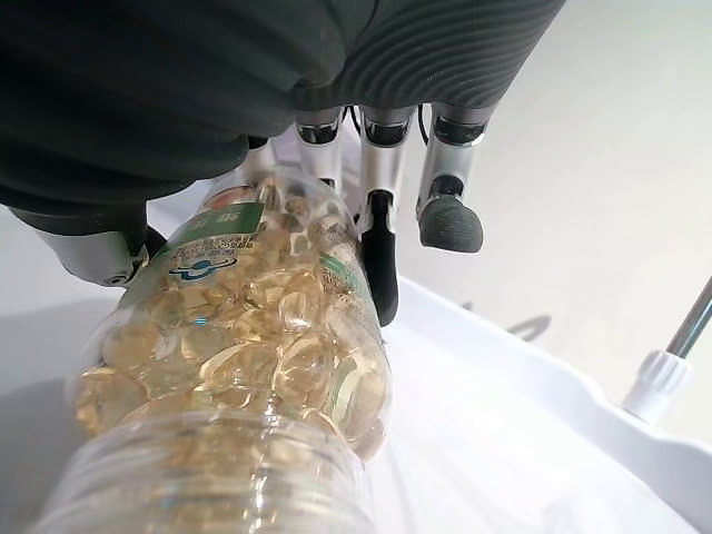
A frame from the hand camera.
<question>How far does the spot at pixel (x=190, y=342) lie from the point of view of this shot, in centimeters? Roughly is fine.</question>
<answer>Estimated at 6 centimeters.</answer>
